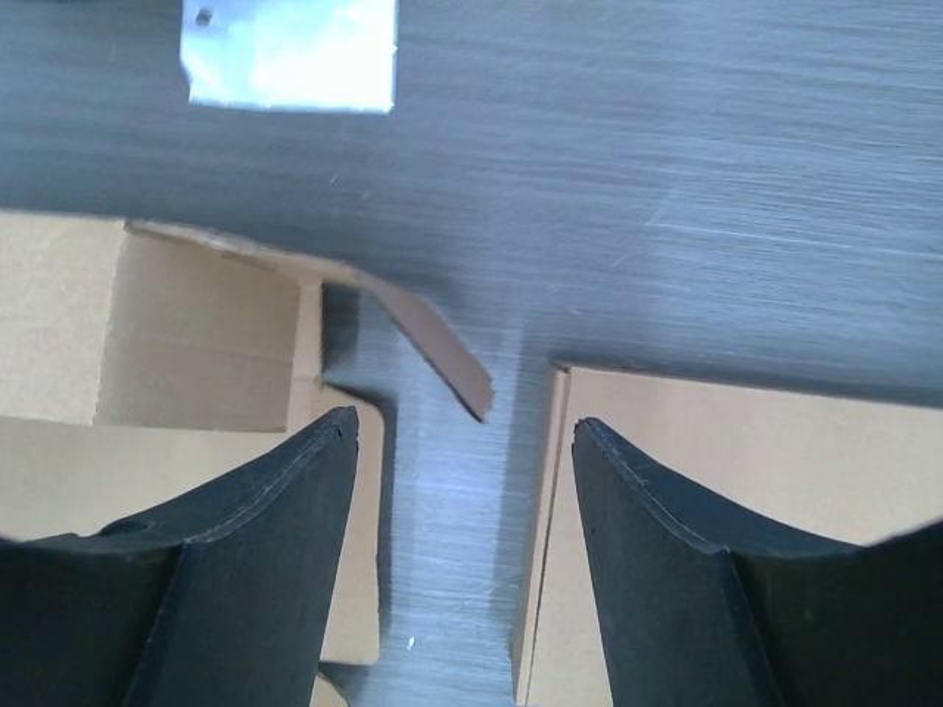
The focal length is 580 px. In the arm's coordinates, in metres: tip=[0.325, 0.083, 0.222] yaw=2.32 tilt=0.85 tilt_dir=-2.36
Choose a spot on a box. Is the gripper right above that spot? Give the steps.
Box: at (846, 470)
Spot straight below the gripper: (480, 376)
Gap right in the picture ≈ 0.188 m
Gap up in the picture ≈ -0.044 m
Picture right, in the arm's axes = (cos(yaw), sin(yaw)) = (cos(2.32), sin(2.32)) = (-0.681, 0.732)
Picture up, in the arm's axes = (-sin(yaw), cos(yaw)) = (-0.732, -0.681)
Move = gap right × picture right + gap up × picture up = 0.188 × (-0.681, 0.732) + (-0.044) × (-0.732, -0.681) = (-0.096, 0.168) m
New position = tip + move = (0.325, 0.083) + (-0.096, 0.168) = (0.229, 0.251) m
Distance to move = √((-0.096)² + 0.168²) = 0.193 m
Lined up (within 0.02 m)? 0.193 ≥ 0.02, so no
